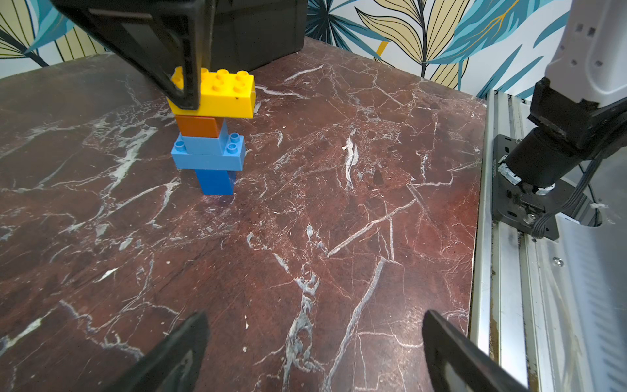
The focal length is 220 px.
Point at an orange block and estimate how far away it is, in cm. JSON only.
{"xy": [194, 125], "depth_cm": 19.0}
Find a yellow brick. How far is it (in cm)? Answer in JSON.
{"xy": [227, 90], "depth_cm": 17.0}
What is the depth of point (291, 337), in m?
0.180
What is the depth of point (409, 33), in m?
0.553
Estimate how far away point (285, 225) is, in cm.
24.3
